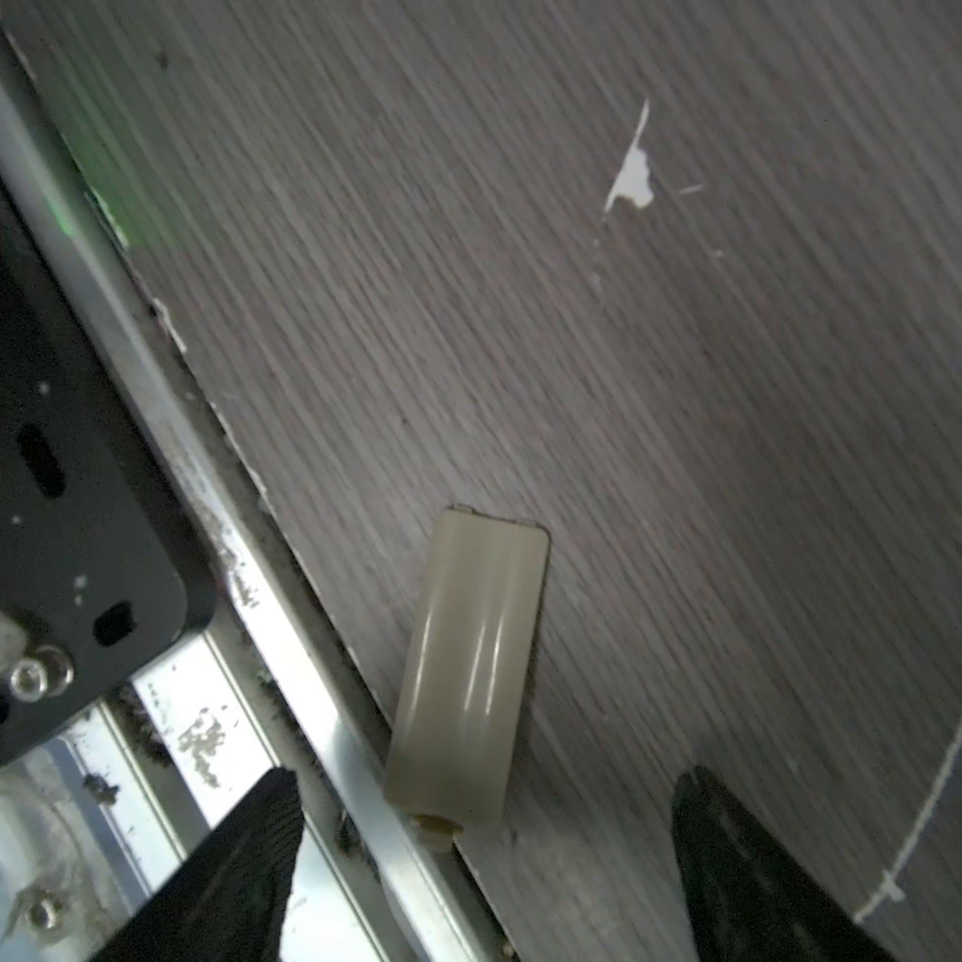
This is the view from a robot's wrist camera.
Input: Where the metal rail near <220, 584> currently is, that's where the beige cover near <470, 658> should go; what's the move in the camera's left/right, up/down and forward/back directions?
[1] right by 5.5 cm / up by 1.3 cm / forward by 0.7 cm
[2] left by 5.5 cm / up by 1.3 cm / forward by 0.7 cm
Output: 2
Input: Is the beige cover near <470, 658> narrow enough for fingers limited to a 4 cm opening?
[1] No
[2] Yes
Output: 2
